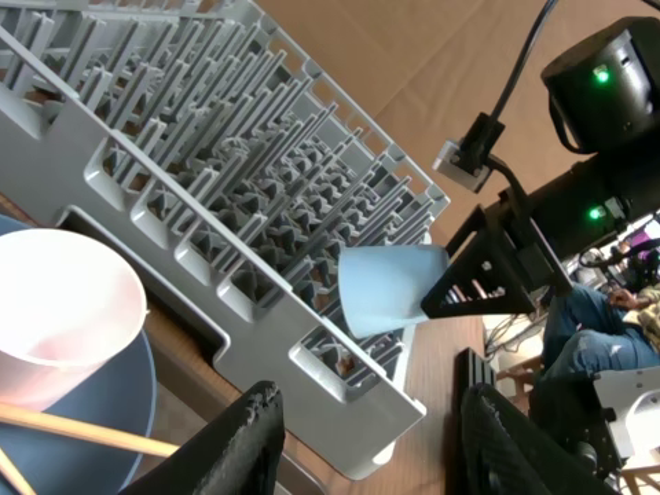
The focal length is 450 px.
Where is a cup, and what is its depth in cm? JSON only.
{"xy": [48, 307], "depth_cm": 23.2}
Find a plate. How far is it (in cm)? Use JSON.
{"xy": [68, 466], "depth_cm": 23.3}
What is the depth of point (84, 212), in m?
0.31
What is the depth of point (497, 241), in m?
0.29
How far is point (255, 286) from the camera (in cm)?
32.7
